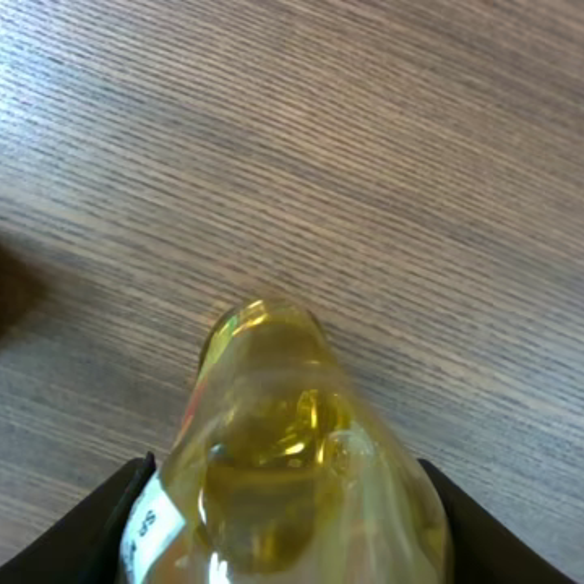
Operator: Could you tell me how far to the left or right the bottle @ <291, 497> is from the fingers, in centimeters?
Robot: 0.2 centimeters to the right
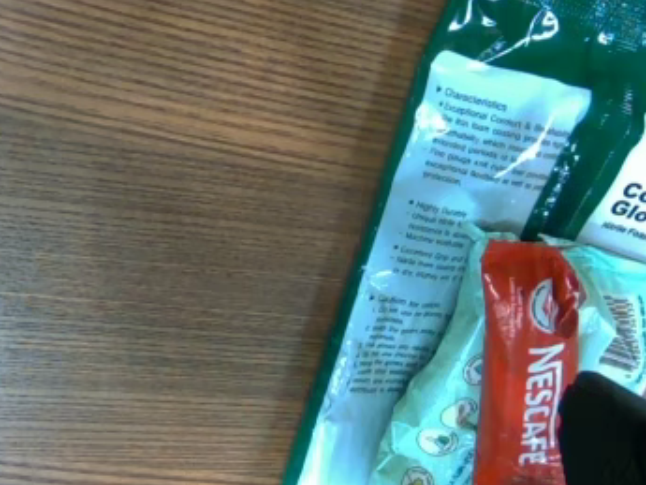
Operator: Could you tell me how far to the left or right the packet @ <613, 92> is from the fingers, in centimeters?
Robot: 11.4 centimeters to the right
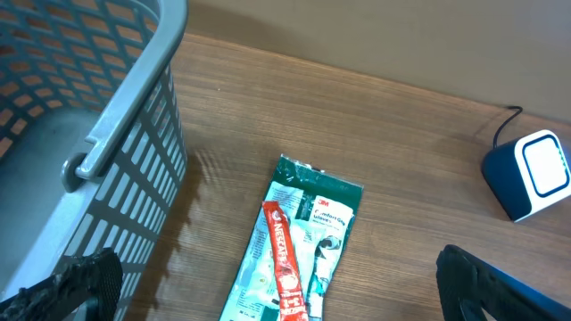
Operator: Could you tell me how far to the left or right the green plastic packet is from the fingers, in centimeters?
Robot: 4.6 centimeters to the right
